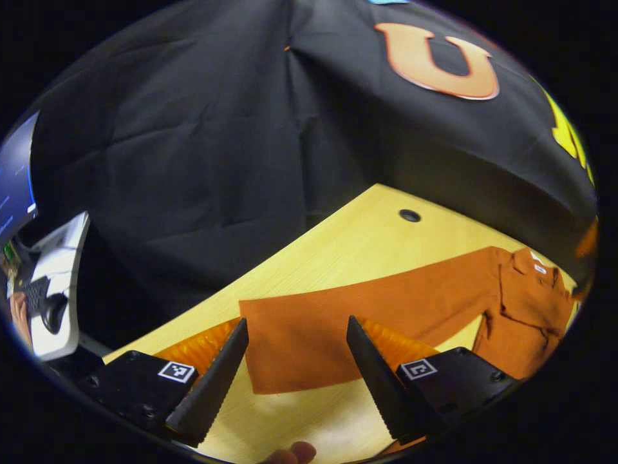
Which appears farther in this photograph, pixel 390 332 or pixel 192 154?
pixel 192 154

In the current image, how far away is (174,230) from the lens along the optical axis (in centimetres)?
56.6

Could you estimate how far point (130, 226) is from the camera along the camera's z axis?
49.5 centimetres

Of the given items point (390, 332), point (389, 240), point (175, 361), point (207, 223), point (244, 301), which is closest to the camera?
point (175, 361)

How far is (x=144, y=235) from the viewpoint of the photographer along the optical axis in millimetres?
533

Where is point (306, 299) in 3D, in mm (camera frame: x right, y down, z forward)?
(-3, 93, 236)

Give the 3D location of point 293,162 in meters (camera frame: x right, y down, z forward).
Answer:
(-0.042, -0.230, 0.565)

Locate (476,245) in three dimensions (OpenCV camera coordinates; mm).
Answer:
(355, 30, 330)

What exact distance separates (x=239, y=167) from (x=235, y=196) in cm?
10.0

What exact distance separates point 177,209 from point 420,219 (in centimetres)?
66.2

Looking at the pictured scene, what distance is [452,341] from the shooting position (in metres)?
0.17

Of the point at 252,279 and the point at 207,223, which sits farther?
the point at 207,223

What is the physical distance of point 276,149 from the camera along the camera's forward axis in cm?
52.9

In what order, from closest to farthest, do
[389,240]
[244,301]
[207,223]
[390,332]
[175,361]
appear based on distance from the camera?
1. [175,361]
2. [390,332]
3. [244,301]
4. [389,240]
5. [207,223]

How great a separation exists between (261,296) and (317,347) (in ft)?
0.32

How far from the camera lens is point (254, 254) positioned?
2.354 ft

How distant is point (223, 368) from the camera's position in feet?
0.26

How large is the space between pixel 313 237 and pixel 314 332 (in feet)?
0.59

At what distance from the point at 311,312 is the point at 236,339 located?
0.408ft

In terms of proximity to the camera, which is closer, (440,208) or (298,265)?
(298,265)

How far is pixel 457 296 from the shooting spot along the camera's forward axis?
0.23 meters

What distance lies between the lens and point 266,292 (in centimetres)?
24.0

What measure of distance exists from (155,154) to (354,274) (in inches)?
23.75
